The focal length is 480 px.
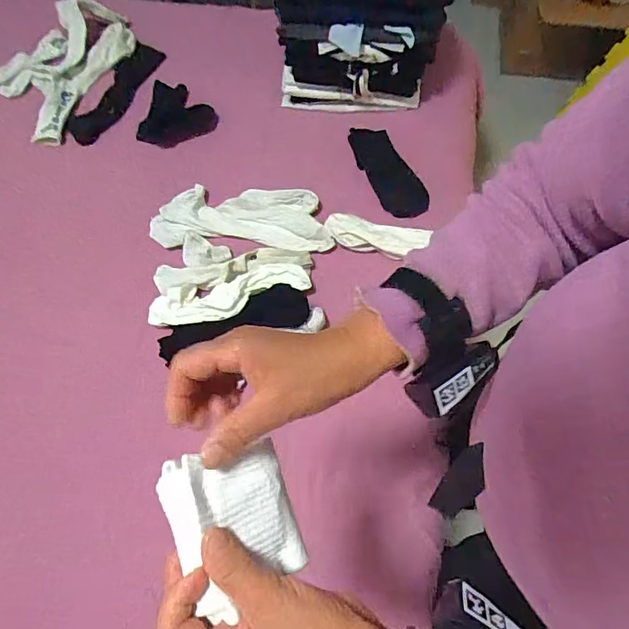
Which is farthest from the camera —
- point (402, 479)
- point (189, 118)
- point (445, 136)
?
point (445, 136)

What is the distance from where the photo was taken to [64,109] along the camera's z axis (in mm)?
933

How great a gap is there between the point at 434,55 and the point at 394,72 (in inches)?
3.04

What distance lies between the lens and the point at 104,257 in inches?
36.38

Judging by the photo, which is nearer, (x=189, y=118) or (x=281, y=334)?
(x=281, y=334)

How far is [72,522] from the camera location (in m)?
0.782

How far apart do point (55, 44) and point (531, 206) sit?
1.080m

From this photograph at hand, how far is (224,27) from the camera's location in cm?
90.1

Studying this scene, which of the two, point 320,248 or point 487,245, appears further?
point 320,248

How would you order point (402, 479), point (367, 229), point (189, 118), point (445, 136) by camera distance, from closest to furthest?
point (402, 479)
point (367, 229)
point (189, 118)
point (445, 136)

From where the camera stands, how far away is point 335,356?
0.309m

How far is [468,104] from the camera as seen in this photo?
103.3 cm

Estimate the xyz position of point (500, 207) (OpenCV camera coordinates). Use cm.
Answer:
(13.2, -7.6, 33.8)

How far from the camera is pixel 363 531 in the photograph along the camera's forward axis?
0.680 meters

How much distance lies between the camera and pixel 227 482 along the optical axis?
0.307 metres

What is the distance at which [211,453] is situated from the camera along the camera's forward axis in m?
0.292

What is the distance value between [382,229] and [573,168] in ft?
1.784

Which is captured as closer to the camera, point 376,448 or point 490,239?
point 490,239

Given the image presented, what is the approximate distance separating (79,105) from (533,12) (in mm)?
1212

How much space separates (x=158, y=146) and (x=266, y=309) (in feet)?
1.522

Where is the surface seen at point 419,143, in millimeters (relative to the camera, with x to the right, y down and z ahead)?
(232, -378, 1055)

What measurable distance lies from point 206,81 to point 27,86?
372mm

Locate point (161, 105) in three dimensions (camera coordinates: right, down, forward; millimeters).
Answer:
(-308, -420, 958)
